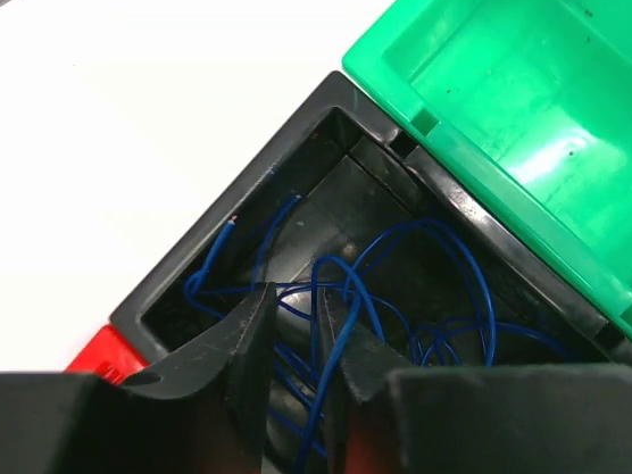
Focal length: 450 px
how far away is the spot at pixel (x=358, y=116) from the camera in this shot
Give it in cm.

15.3 centimetres

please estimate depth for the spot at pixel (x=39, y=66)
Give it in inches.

9.7 inches

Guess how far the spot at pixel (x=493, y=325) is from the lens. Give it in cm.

20.2 centimetres

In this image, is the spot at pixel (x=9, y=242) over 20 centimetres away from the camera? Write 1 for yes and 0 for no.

1

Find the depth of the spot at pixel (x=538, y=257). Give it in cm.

15.3 centimetres

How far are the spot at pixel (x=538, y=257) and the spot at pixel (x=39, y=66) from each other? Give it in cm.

26.9 centimetres

